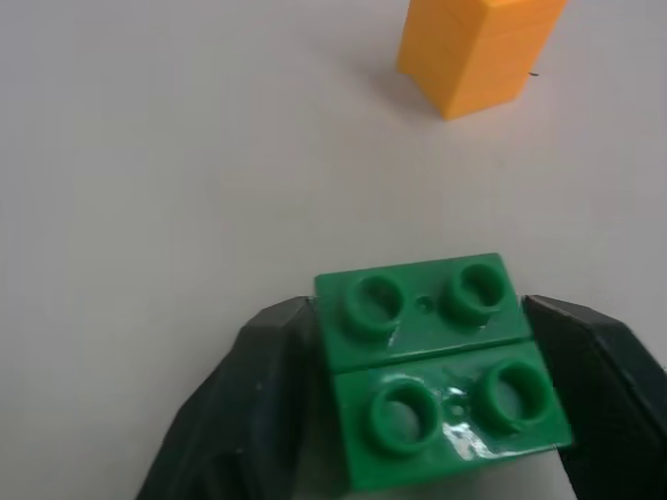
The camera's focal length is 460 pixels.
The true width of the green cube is 1.9 centimeters.
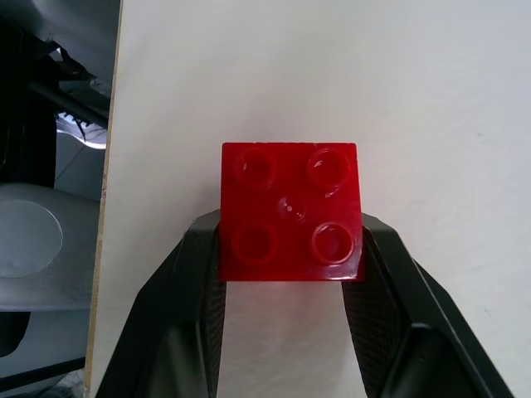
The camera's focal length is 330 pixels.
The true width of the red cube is 3.2 centimeters.
